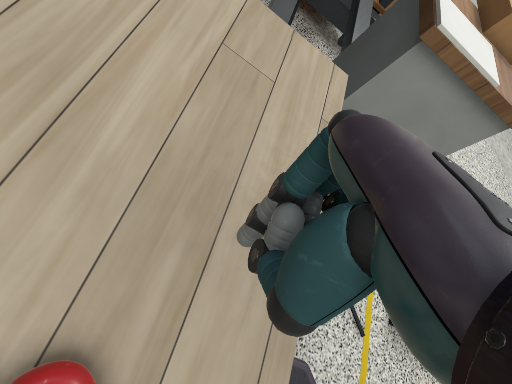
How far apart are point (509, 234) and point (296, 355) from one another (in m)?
1.453

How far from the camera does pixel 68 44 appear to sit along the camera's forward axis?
502 millimetres

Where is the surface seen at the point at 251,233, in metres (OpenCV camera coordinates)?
(-0.003, 0.023, 0.184)

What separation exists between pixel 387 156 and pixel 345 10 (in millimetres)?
2402

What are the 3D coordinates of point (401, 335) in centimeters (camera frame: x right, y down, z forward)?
(3.6, 3.6, 8.1)

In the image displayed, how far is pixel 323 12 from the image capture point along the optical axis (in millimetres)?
2175

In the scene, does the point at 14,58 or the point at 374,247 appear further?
the point at 14,58

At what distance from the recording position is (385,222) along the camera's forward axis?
0.088 metres

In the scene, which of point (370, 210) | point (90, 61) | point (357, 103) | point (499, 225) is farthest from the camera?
point (357, 103)

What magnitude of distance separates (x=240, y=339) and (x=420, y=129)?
45.56 inches

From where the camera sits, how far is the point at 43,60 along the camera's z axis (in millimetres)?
474

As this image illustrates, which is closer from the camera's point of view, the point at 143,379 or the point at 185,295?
the point at 143,379

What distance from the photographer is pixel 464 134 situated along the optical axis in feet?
4.141

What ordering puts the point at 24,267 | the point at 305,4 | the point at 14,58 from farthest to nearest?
the point at 305,4 → the point at 14,58 → the point at 24,267

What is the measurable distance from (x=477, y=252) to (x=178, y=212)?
1.522 ft

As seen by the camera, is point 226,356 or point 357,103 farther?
point 357,103

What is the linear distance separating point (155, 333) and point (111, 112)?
329 millimetres

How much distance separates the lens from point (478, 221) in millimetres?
77

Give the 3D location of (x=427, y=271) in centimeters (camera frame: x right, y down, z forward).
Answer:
(3.8, 1.8, 7.3)

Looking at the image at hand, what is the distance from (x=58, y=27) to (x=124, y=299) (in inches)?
16.64

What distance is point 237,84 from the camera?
66.7 cm

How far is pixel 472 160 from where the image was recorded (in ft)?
9.833

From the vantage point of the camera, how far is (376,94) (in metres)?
1.225
